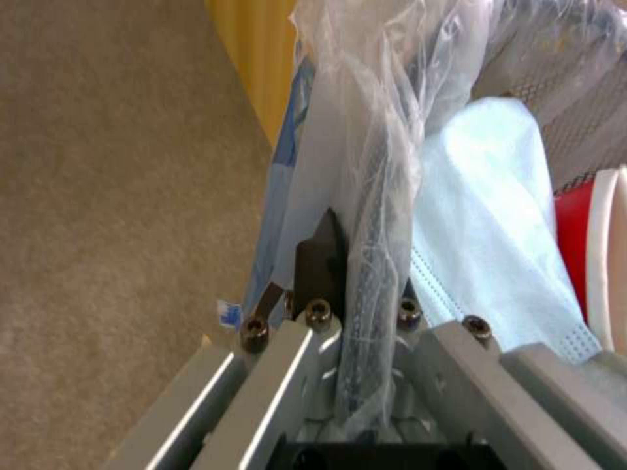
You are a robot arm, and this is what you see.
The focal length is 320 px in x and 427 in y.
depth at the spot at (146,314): 0.415m
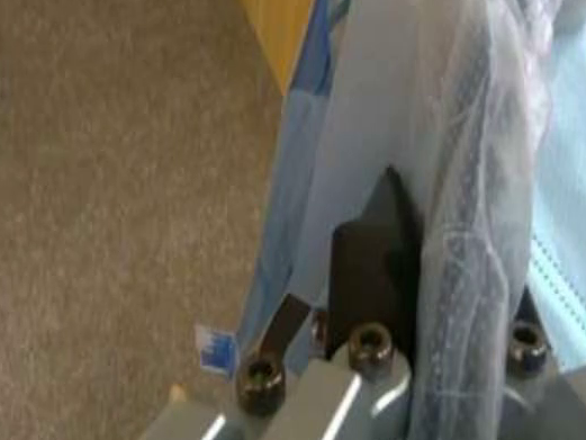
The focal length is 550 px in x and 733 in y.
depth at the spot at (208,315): 0.461m
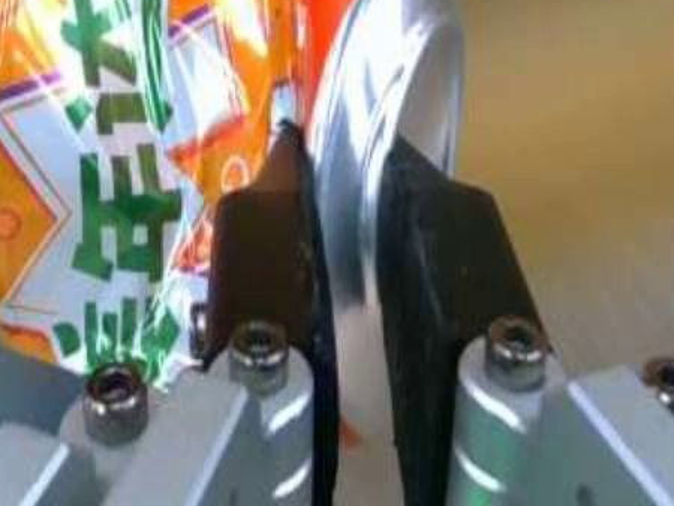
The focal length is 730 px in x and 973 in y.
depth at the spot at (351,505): 0.488m
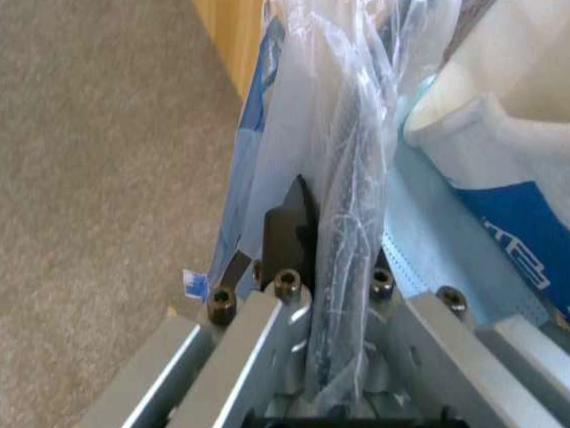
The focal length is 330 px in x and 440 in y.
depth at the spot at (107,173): 0.432m
